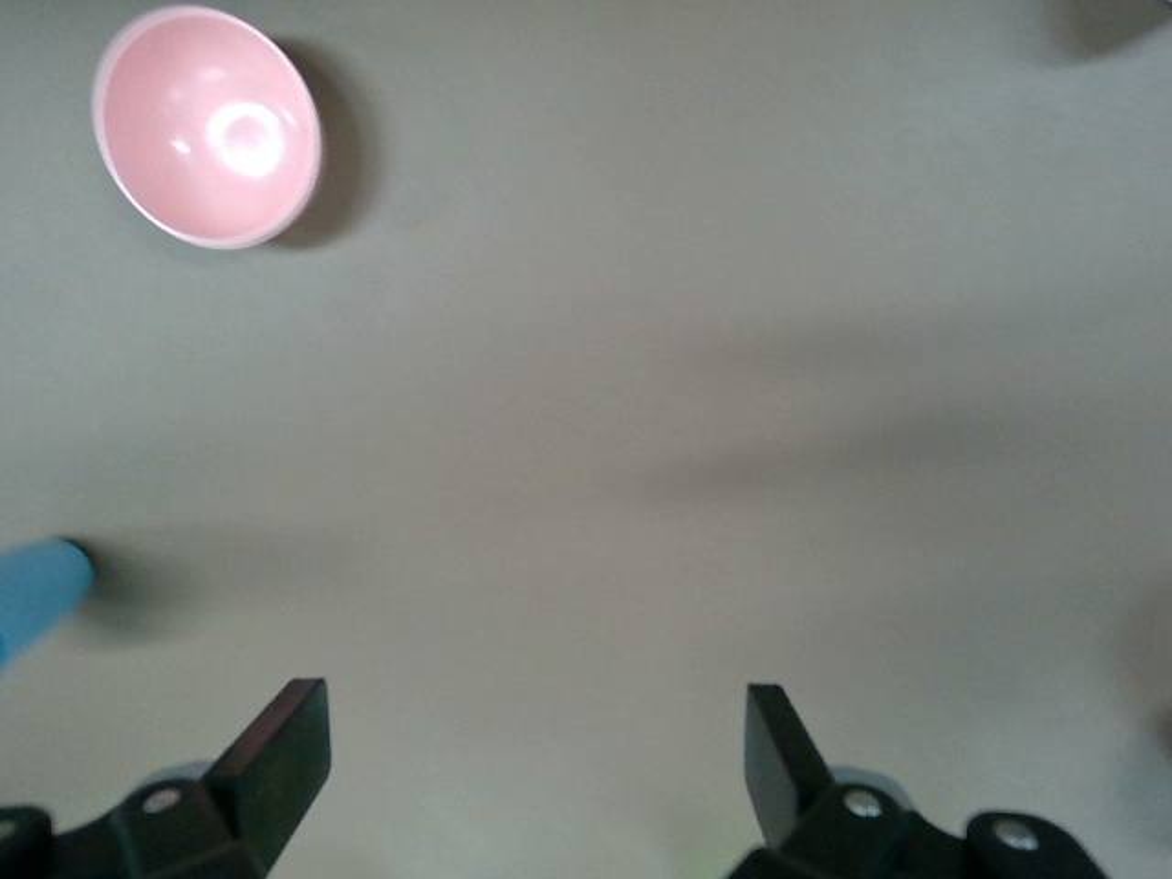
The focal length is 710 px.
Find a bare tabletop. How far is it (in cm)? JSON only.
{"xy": [733, 365], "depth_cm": 52.4}
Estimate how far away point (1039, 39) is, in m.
0.466
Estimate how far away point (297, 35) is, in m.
0.467
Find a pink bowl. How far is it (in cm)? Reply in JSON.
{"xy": [204, 127], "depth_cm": 46.6}
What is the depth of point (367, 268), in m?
0.508
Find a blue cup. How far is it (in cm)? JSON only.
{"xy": [37, 592], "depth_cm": 50.9}
